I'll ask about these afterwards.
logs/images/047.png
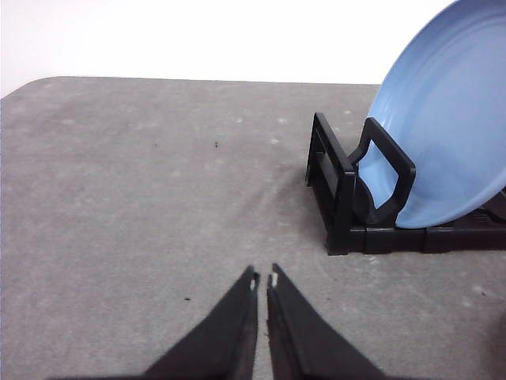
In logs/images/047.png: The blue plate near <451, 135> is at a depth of 0.30 meters.
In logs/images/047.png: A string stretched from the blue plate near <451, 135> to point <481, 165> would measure 0.05 meters.
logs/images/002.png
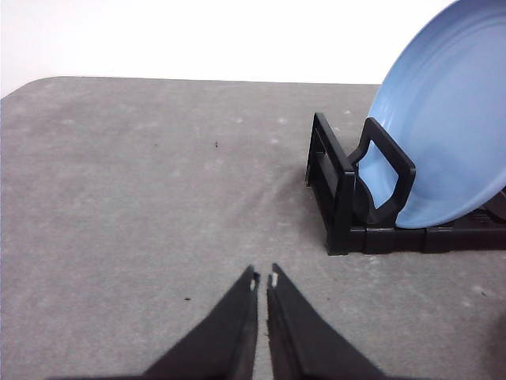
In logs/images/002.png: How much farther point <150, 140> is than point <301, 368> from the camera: 0.40 meters.
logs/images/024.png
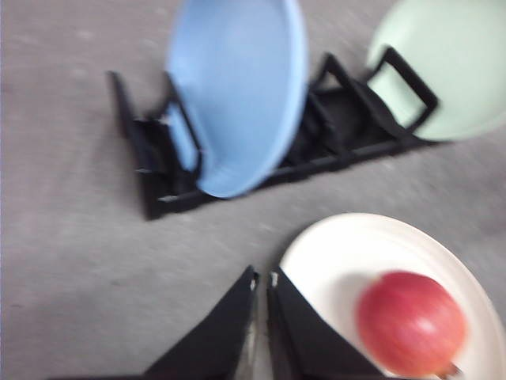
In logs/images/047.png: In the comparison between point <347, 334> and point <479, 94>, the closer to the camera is point <347, 334>.
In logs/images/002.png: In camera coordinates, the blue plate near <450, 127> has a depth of 0.31 meters.
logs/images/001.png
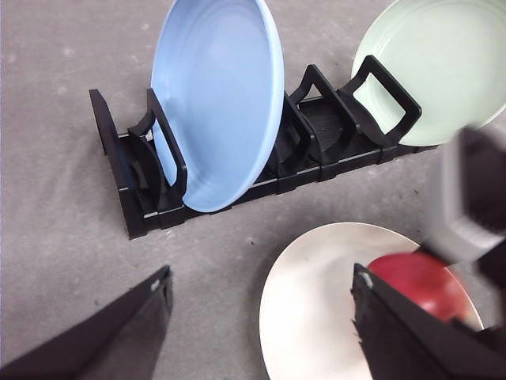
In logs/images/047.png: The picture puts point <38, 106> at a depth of 0.56 meters.
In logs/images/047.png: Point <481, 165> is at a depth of 0.26 meters.
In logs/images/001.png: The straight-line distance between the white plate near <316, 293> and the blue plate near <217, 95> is 0.21 meters.
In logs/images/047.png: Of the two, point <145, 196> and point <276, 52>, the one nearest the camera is point <145, 196>.
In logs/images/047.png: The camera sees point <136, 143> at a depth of 0.46 meters.
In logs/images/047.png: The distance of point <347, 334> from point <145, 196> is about 0.23 meters.
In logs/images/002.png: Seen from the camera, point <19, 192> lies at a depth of 0.36 meters.
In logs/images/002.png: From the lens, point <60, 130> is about 0.49 meters away.
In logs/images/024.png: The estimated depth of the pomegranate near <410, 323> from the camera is 0.26 meters.
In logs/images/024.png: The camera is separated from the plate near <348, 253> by 0.36 meters.
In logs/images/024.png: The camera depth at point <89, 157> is 0.37 meters.
